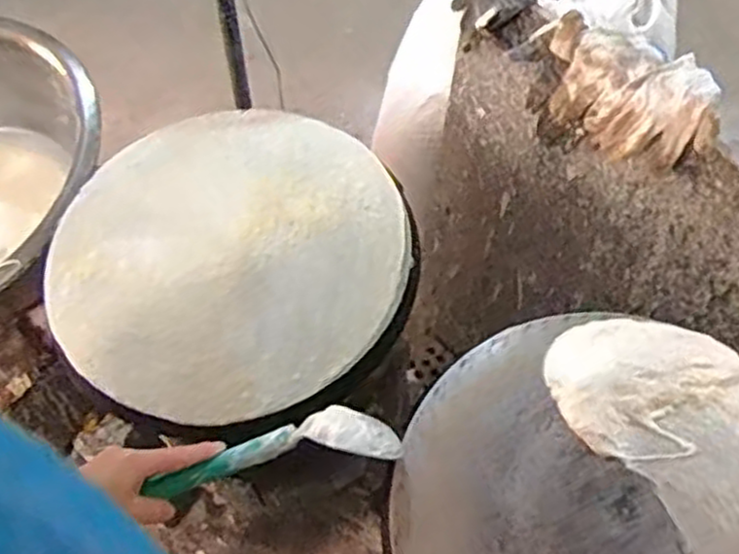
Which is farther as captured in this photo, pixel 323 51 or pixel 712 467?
pixel 323 51

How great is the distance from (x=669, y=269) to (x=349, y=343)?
18.08 inches

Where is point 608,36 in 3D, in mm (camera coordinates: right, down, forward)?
(278, -280, 885)

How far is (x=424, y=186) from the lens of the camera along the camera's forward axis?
138.3cm

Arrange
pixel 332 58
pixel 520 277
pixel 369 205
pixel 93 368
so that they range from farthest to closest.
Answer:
pixel 332 58 > pixel 520 277 > pixel 369 205 > pixel 93 368

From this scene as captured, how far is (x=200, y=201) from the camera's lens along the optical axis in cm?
84.7

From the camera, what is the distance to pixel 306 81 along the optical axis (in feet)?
7.503

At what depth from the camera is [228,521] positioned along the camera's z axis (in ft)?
4.948

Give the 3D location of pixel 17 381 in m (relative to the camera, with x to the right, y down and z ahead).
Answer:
(-0.467, 0.139, 1.011)

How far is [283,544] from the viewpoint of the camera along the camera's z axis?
1478mm

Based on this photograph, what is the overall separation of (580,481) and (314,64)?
187.9cm

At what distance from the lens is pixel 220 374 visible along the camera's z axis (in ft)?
2.437

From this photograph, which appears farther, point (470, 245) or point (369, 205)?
point (470, 245)

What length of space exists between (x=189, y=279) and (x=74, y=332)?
126 mm

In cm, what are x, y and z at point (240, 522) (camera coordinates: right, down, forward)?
(-25.5, 48.6, 150.8)

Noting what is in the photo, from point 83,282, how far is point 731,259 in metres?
0.718

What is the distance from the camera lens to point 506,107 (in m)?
1.082

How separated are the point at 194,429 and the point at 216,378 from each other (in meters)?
0.052

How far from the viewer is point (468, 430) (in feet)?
2.306

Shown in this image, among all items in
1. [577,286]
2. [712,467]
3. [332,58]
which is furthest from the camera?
[332,58]

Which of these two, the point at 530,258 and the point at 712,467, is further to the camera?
the point at 530,258

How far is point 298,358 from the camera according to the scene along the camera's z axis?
29.30 inches

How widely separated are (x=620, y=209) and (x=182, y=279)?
0.560 m
